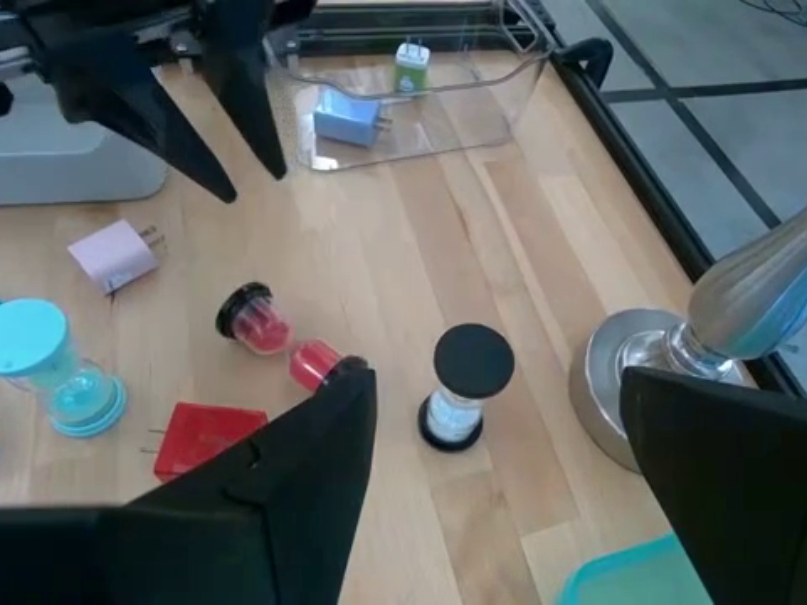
Would a left-to-right scan of this photo reach the red timer at (278, 330) before the black-capped timer at (466, 387)?
yes
Once the picture is rotated 180 degrees, which would have the smaller top-origin y pixel value, the red timer at (278, 330) or the blue block at (348, 120)?
the red timer
After mirroring the image horizontally, which of the two has the smaller x coordinate, the red timer at (278, 330) or the black-capped timer at (466, 387)?
the black-capped timer
Suppose a radar at the camera lens pinged once. Would the echo off the blue block at (348, 120) arrive before the echo off the black-capped timer at (466, 387)?
no
